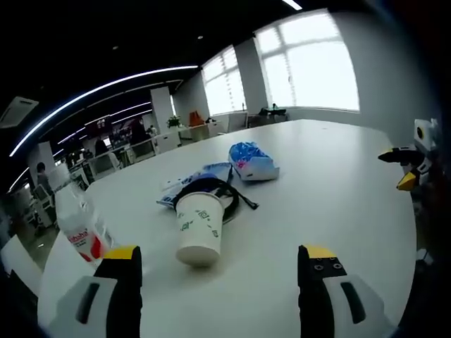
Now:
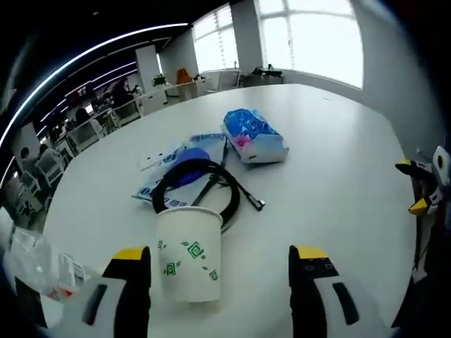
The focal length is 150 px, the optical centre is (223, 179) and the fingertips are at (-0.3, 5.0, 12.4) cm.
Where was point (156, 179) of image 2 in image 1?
[175, 193]
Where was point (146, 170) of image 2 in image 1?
[167, 190]
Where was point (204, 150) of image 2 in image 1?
[214, 174]
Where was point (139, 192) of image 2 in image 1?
[162, 199]
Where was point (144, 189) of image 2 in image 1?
[167, 198]
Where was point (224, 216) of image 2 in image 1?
[226, 211]
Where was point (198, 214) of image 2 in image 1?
[207, 197]
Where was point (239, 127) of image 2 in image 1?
[240, 155]
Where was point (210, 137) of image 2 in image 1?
[219, 165]
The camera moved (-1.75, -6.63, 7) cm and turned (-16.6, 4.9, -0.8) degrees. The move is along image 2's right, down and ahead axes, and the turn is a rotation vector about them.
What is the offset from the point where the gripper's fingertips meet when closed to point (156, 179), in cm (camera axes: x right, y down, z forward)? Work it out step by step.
Same point in image 1: (175, 193)
Lens distortion: small
Without the rotation = (175, 193) rotated by (16.6, -4.9, 0.8) degrees = (160, 148)
Shift in y = 148 - 179 = -31 px
Pixels from centre = 148 - 179 = -31 px
Depth = (focal length * move down - pixels from centre * move ahead) / shift = (150 * (-6.63) - (-31) * 7) / (-31) = (-994.5 - (-217)) / (-31) = -777.5 / (-31) = 25.1 cm
Right of the camera: about -12.1 cm
Down from the camera: about 0.0 cm
From the fingertips = (right, down, depth) - fingertips = (-12.1, 0.0, 25.1) - (-0.3, 5.0, 12.4) = (-11.8, -5.0, 12.7) cm
Between the fingers? no
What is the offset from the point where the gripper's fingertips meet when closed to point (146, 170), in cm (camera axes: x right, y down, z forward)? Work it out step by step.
Same point in image 1: (167, 190)
Lens distortion: small
Without the rotation = (167, 190) rotated by (16.6, -4.9, 0.8) degrees = (150, 145)
Shift in y = 145 - 170 = -25 px
Pixels from centre = 145 - 179 = -34 px
Depth = (focal length * move down - pixels from centre * move ahead) / shift = (150 * (-6.63) - (-34) * 7) / (-25) = (-994.5 - (-238)) / (-25) = -756.5 / (-25) = 30.3 cm
Right of the camera: about -17.3 cm
Down from the camera: about -1.9 cm
From the fingertips = (right, down, depth) - fingertips = (-17.3, -1.9, 30.3) - (-0.3, 5.0, 12.4) = (-17.0, -6.9, 17.9) cm
Between the fingers? no
